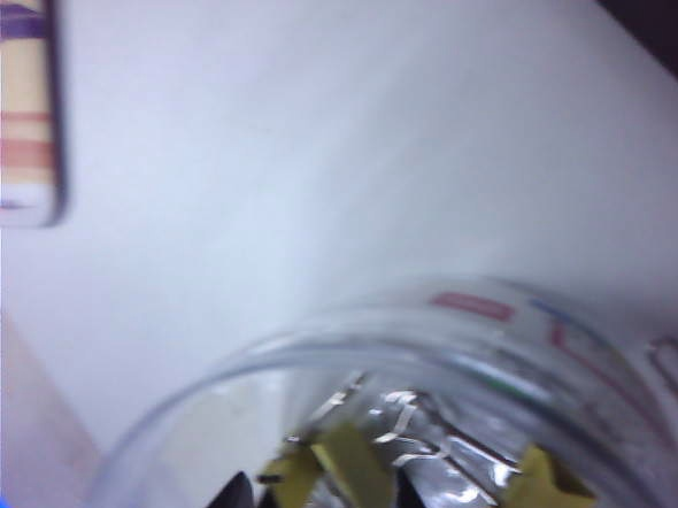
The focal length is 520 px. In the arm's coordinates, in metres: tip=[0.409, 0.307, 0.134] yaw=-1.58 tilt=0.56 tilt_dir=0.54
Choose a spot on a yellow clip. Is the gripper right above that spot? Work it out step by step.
Yellow clip: at (547, 502)
Going straight down, the gripper lands at: (390, 409)
Gap right in the picture ≈ 0.038 m
Gap up in the picture ≈ -0.011 m
Picture right, in the arm's axes = (cos(yaw), sin(yaw)) = (cos(-1.58), sin(-1.58)) = (-0.009, -1.000)
Picture up, in the arm's axes = (-sin(yaw), cos(yaw)) = (1.000, -0.009)
Move = gap right · picture right + gap up · picture up = 0.038 · (-0.009, -1.000) + (-0.011) · (1.000, -0.009) = (-0.011, -0.038) m
New position = tip + move = (0.409, 0.307) + (-0.011, -0.038) = (0.398, 0.269) m
Distance to move = √((-0.011)² + (-0.038)²) = 0.040 m
Lined up (within 0.02 m)? 0.040 ≥ 0.02, so no
